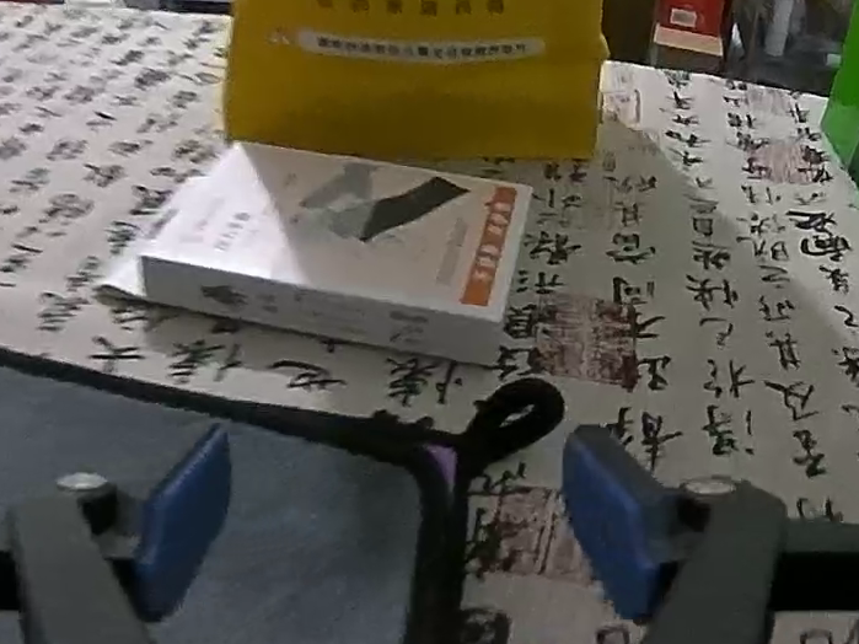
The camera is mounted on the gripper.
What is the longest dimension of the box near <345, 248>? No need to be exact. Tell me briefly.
13 cm end to end.
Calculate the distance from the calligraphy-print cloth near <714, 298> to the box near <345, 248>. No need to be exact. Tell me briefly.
They're about 14 cm apart.
